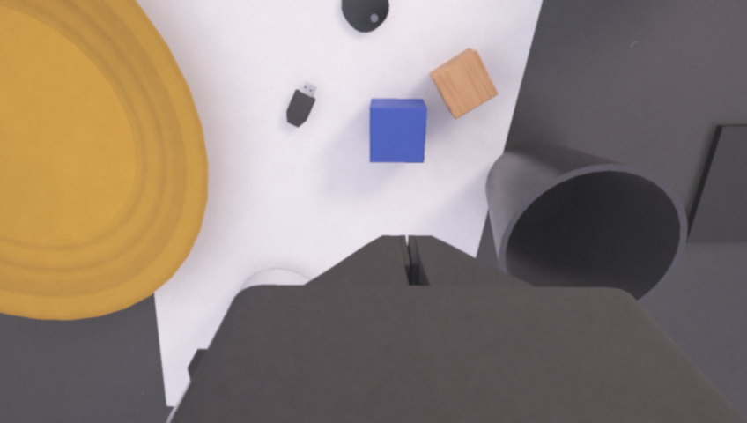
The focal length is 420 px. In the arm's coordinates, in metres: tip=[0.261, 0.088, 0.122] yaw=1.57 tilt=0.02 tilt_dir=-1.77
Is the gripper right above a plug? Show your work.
Plug: pixel (301, 104)
Spot straight below the gripper: (397, 151)
Offset right in the picture ≈ -0.057 m
Offset up in the picture ≈ 0.021 m
Picture right, in the arm's axes = (cos(yaw), sin(yaw)) = (cos(1.57), sin(1.57)) = (0.001, 1.000)
Picture up, in the arm's axes = (-sin(yaw), cos(yaw)) = (-1.000, 0.001)
Move = offset right × picture right + offset up × picture up = -0.057 × (0.001, 1.000) + 0.021 × (-1.000, 0.001) = (-0.021, -0.057) m
Target = tip + move = (0.261, 0.088) + (-0.021, -0.057) = (0.240, 0.031) m
Length of the move = √((-0.021)² + (-0.057)²) = 0.061 m
Lined up (within 0.02 m)? 0.061 ≥ 0.02, so no
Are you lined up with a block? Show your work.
Block: pixel (397, 130)
Spot straight below the gripper: (397, 151)
Offset right in the picture ≈ 0.000 m
Offset up in the picture ≈ 0.011 m
Picture right, in the arm's axes = (cos(yaw), sin(yaw)) = (cos(1.57), sin(1.57)) = (0.001, 1.000)
Picture up, in the arm's axes = (-sin(yaw), cos(yaw)) = (-1.000, 0.001)
Move = offset right × picture right + offset up × picture up = 0.000 × (0.001, 1.000) + 0.011 × (-1.000, 0.001) = (-0.011, 0.000) m
Target = tip + move = (0.261, 0.088) + (-0.011, 0.000) = (0.250, 0.088) m
Length of the move = √((-0.011)² + 0.000²) = 0.011 m
Lined up (within 0.02 m)? 0.011 < 0.02, so yes
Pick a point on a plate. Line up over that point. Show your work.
Plate: pixel (92, 159)
Spot straight below the gripper: (397, 151)
Offset right in the picture ≈ -0.194 m
Offset up in the picture ≈ -0.015 m
Picture right, in the arm's axes = (cos(yaw), sin(yaw)) = (cos(1.57), sin(1.57)) = (0.001, 1.000)
Picture up, in the arm's axes = (-sin(yaw), cos(yaw)) = (-1.000, 0.001)
Move = offset right × picture right + offset up × picture up = -0.194 × (0.001, 1.000) + (-0.015) × (-1.000, 0.001) = (0.015, -0.194) m
Target = tip + move = (0.261, 0.088) + (0.015, -0.194) = (0.276, -0.106) m
Length of the move = √(0.015² + (-0.194)²) = 0.195 m
Lined up to begin with (within 0.02 m)? 0.195 ≥ 0.02, so no
